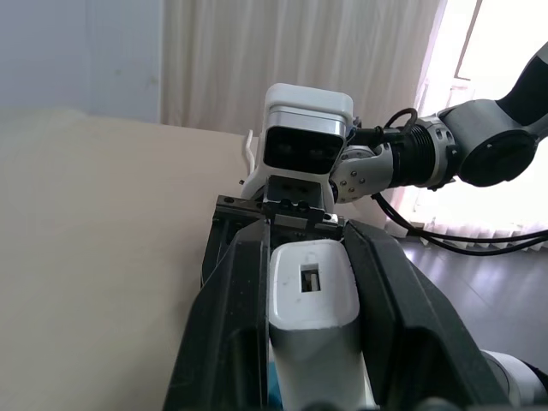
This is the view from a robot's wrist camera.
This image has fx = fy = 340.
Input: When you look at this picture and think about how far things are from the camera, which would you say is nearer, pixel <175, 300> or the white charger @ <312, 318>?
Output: The white charger @ <312, 318>.
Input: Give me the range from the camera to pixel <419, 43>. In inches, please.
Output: 51.2in.
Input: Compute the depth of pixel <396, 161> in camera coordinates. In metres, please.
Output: 0.281m.
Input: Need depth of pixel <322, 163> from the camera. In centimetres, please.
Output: 19.0cm.
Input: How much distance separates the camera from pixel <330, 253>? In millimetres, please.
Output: 90mm.
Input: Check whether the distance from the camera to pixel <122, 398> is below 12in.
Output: Yep.
